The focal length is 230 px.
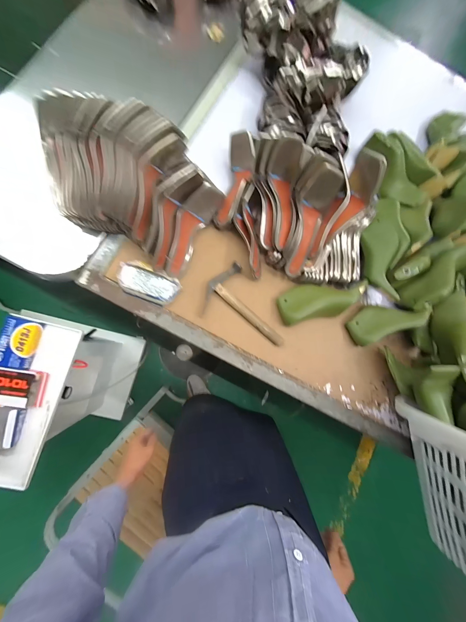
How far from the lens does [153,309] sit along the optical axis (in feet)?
1.83

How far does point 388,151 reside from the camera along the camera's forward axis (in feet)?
1.99

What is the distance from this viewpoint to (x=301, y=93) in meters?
0.58

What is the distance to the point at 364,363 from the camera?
1.979 ft

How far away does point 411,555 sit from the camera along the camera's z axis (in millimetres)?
1035

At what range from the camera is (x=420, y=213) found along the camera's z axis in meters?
0.64

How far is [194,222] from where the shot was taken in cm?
55.4

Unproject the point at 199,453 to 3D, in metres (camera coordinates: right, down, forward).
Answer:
(-0.092, 0.391, 0.638)

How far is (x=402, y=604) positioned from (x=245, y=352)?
4.893ft

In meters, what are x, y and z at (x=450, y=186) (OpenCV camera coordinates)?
(0.615, -0.352, 0.659)

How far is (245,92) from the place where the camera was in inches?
26.04

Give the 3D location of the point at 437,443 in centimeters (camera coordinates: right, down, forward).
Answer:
(39.1, 25.3, 44.6)

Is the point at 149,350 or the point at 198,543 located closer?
the point at 198,543

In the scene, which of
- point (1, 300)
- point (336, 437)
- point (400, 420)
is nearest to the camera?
point (400, 420)

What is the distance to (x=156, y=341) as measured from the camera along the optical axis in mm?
1228

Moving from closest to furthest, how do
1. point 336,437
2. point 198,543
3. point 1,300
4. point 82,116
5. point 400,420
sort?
1. point 198,543
2. point 82,116
3. point 400,420
4. point 1,300
5. point 336,437

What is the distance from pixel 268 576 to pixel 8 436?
0.63 m

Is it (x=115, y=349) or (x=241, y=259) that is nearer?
(x=241, y=259)

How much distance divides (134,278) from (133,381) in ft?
2.56

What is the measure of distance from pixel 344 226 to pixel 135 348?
3.454ft

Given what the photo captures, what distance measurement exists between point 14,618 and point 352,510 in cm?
149.0

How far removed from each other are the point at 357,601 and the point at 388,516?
454 millimetres
